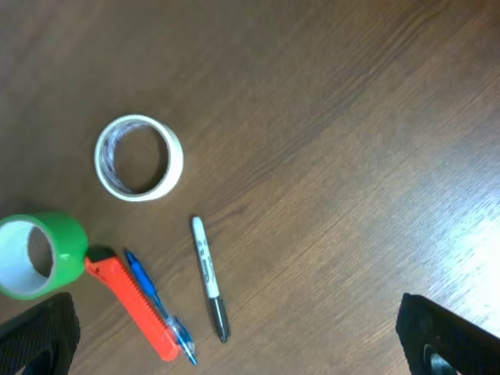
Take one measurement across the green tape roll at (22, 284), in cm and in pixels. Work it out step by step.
Real size ≈ 8.5 cm
Edge pixels: (33, 213), (39, 295)
Apparent size = √((39 − 33)² + (295 − 213)²) = 82 px
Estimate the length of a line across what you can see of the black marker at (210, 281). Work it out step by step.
Real size ≈ 13.6 cm
Edge pixels: (194, 217), (225, 341)
Apparent size = √((225 − 194)² + (341 − 217)²) = 128 px
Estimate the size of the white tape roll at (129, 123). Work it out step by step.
Real size ≈ 9.4 cm
Edge pixels: (95, 158), (182, 158)
Apparent size = 182 − 95 = 87 px
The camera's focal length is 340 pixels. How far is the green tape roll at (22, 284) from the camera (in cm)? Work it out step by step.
Distance from the camera = focal length × real size / apparent size = 340 × 8.5 / 82 = 35.2 cm
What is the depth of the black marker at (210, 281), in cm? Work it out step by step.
Distance from the camera = focal length × real size / apparent size = 340 × 13.6 / 128 = 36.1 cm
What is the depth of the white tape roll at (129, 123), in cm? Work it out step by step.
Distance from the camera = focal length × real size / apparent size = 340 × 9.4 / 87 = 36.7 cm
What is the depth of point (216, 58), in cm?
36.5
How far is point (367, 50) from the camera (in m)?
0.339
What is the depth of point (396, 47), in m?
0.334
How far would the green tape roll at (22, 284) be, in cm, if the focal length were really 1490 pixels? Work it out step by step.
Distance from the camera = focal length × real size / apparent size = 1490 × 8.5 / 82 = 154.5 cm
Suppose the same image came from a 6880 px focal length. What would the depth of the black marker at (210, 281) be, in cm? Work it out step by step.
Distance from the camera = focal length × real size / apparent size = 6880 × 13.6 / 128 = 731.0 cm
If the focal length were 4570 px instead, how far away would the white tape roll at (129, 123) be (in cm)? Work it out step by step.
Distance from the camera = focal length × real size / apparent size = 4570 × 9.4 / 87 = 493.8 cm
